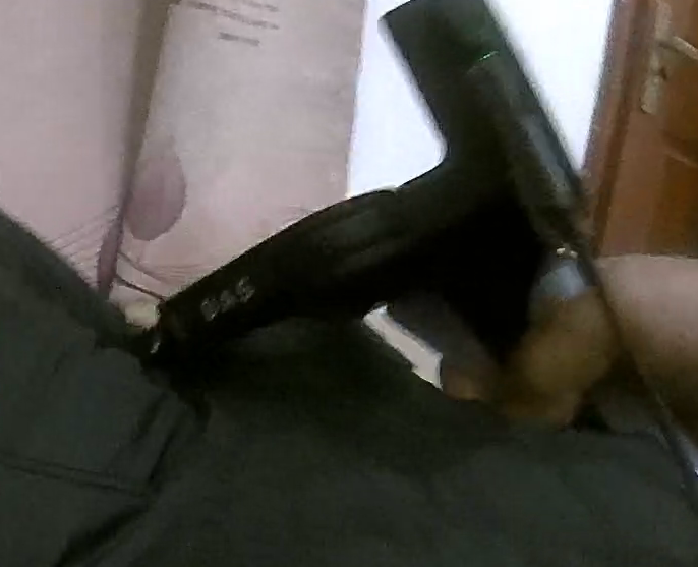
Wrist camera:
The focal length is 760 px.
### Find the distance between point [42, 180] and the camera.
Roughly 563 mm

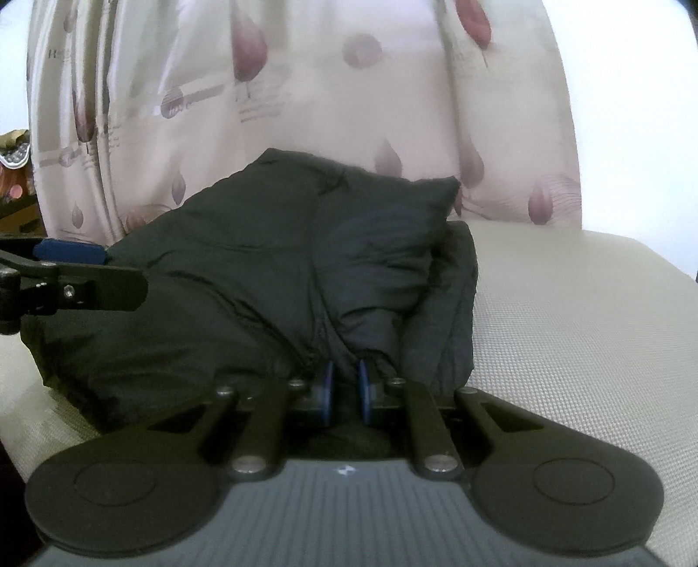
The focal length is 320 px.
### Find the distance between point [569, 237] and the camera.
Roughly 434 mm

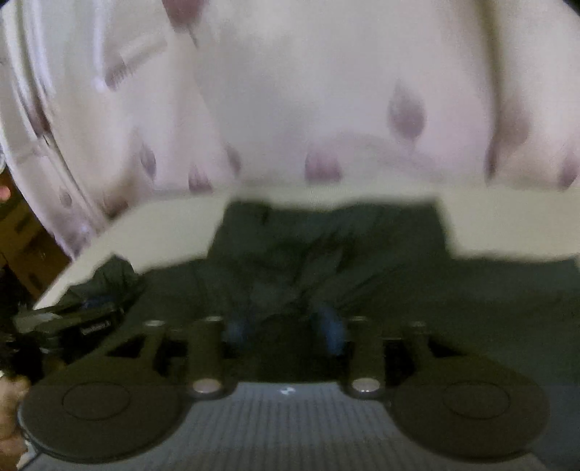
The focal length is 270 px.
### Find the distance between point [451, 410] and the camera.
Roughly 43 mm

